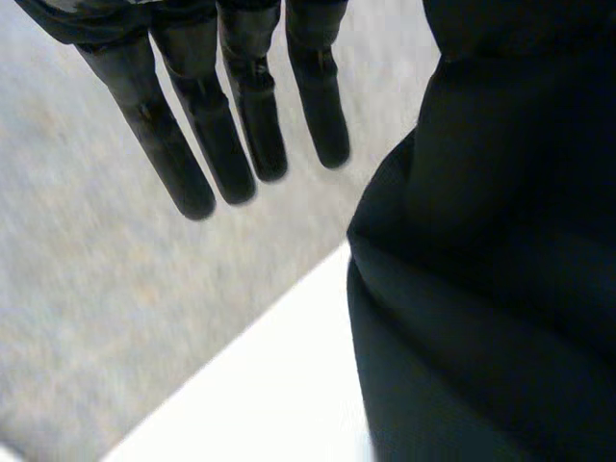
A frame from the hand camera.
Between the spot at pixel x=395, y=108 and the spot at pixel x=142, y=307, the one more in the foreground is the spot at pixel x=142, y=307.
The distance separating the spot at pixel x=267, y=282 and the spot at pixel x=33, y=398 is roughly 0.36 m.
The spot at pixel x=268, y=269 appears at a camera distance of 0.60 m.
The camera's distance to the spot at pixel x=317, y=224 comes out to 0.62 m.
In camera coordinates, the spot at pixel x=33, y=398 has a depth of 0.51 m.
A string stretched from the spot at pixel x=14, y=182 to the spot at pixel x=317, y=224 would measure 0.42 m.
